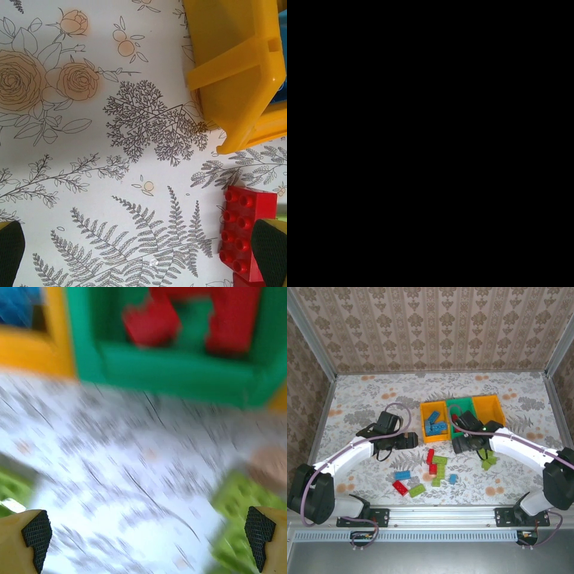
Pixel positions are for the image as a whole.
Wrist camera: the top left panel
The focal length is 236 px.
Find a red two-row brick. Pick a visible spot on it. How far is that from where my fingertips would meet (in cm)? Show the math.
Where the fingertips would meet: at (137, 231), depth ≈ 9.4 cm
Red two-row brick: at (242, 232), depth ≈ 17.4 cm
Forward = object depth − fingertip depth = 17.4 − 9.4 = 8.0 cm
Right of the fingertips ≈ 8.0 cm
Down from the fingertips ≈ 3.0 cm
Distance = √(forward² + right² + down²) = √(8.0² + 8.0² + 3.0²) = 11.7 cm
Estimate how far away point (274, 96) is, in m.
0.180
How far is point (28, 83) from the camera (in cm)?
15.2
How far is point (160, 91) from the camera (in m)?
0.178
